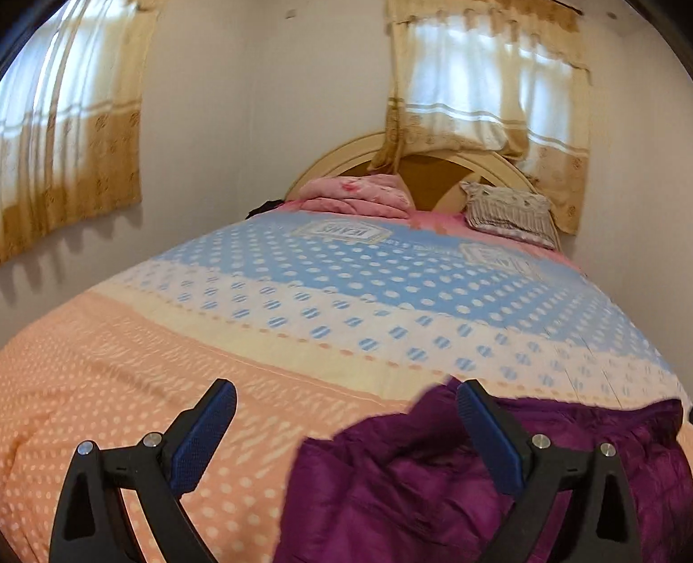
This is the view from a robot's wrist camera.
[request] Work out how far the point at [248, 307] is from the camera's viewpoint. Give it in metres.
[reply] About 0.469 m from the camera.
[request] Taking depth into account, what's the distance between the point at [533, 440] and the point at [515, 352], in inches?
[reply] I'd say 16.3 in.
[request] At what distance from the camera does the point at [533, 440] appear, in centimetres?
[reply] 5.7 cm.
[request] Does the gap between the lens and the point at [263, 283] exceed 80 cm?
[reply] No
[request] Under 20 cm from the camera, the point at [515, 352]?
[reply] No
